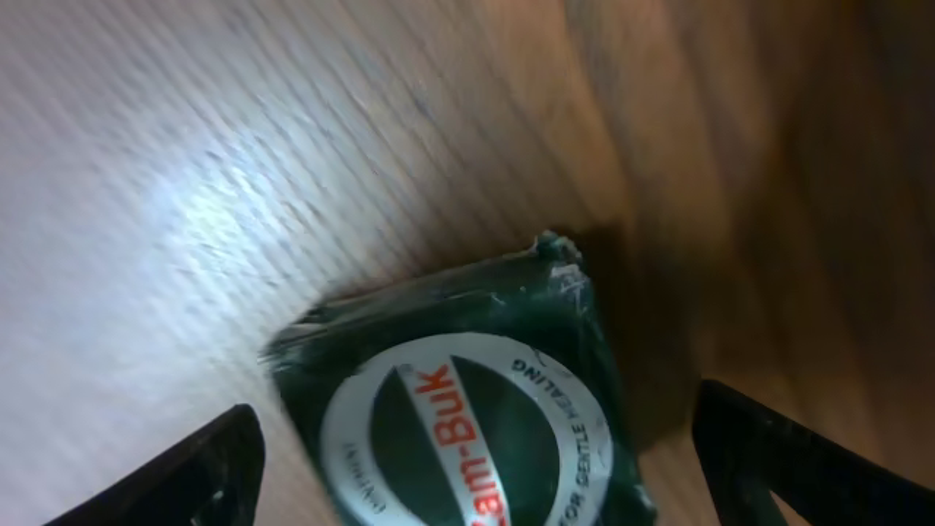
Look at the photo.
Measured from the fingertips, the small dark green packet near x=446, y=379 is 1.8cm away.
